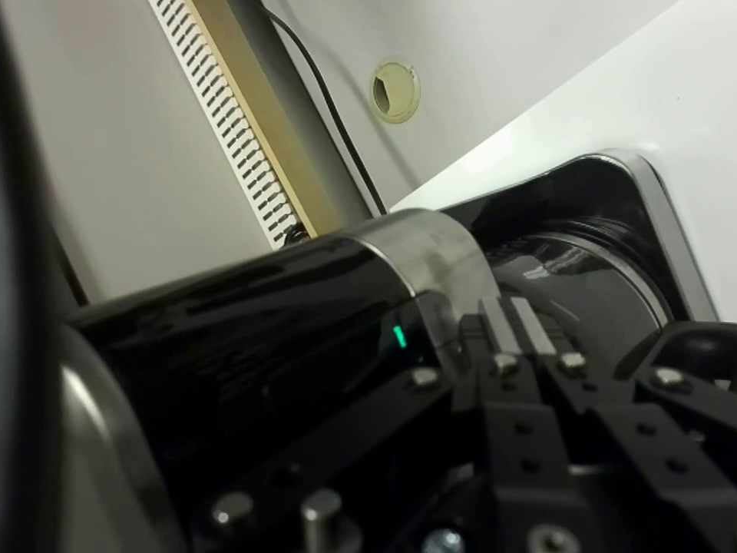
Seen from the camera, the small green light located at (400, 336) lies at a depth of 15.8 cm.
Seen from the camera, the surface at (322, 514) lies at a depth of 8.6 cm.
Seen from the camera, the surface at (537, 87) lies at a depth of 53.2 cm.
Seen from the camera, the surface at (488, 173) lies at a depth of 44.2 cm.
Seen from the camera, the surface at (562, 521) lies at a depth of 7.3 cm.
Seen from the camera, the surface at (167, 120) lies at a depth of 65.7 cm.
